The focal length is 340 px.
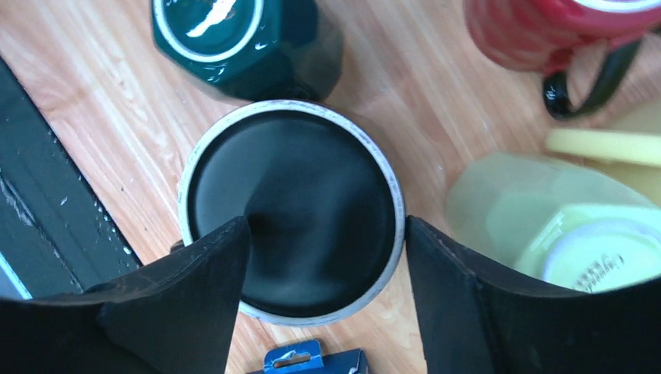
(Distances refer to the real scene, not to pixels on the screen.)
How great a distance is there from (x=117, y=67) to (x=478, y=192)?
0.281m

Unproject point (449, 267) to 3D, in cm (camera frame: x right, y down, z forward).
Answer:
(3.4, 2.3, 9.3)

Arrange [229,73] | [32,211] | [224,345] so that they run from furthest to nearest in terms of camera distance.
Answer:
[32,211]
[229,73]
[224,345]

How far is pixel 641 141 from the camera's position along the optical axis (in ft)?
0.506

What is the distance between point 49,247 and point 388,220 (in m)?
0.325

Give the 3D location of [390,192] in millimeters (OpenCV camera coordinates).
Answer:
(25, 3, 136)

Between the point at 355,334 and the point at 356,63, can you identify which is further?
the point at 355,334

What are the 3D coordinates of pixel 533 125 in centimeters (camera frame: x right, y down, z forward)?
(13.8, -4.0, 22.2)

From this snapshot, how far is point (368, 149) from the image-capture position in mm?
131

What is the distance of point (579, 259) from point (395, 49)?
16.5cm

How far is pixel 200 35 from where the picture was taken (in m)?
0.135

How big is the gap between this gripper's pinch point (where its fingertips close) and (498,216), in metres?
0.085

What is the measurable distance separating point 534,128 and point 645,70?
69mm

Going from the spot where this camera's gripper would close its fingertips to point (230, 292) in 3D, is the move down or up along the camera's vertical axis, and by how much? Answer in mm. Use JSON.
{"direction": "down", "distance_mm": 21}

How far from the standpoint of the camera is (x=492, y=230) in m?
0.155

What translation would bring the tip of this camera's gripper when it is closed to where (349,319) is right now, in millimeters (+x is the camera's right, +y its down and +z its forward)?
(24, 90, 120)

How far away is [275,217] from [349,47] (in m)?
0.144

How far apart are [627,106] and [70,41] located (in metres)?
0.407

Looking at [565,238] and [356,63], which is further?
[356,63]

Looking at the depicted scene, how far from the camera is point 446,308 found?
0.095 meters

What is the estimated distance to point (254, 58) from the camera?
0.452 ft

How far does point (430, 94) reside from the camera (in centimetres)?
22.9

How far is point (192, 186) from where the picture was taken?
0.148 meters

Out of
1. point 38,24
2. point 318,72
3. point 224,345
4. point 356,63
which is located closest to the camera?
point 224,345

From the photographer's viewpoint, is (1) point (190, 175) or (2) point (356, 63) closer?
(1) point (190, 175)

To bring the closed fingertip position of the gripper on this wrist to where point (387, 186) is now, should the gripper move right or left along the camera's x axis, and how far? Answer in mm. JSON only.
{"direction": "right", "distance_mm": 30}

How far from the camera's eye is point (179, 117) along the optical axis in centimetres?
26.3
